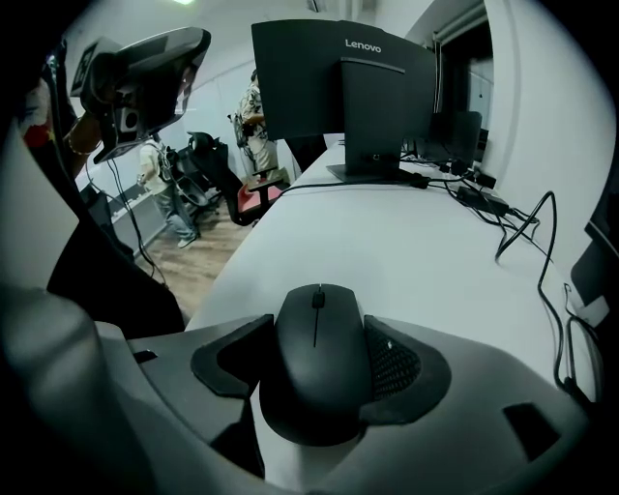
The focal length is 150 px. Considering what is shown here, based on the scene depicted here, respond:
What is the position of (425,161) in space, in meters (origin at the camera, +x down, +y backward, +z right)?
(-0.418, -0.563, 0.541)

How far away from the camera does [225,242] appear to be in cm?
147.5

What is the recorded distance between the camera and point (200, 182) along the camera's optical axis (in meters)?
1.808

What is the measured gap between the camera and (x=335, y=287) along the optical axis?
109mm

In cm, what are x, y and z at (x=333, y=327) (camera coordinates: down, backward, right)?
(4.8, -8.0, 1.0)

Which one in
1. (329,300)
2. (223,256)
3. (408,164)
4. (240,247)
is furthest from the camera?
(223,256)

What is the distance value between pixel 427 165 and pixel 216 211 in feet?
8.768

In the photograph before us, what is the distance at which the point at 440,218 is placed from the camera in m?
0.196

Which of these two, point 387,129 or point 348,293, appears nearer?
point 348,293

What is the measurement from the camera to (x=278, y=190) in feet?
3.654

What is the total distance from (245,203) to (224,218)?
3.752ft

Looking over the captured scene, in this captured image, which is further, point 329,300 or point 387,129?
point 387,129

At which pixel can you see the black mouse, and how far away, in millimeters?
(318,359), 65 millimeters

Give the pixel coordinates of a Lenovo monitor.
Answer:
[338, 88]

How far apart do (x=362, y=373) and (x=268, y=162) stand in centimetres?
177.4

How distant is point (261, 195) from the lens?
0.921 m

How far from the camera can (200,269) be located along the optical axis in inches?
47.53

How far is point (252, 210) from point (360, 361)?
1114 millimetres

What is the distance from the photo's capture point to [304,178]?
0.400 meters
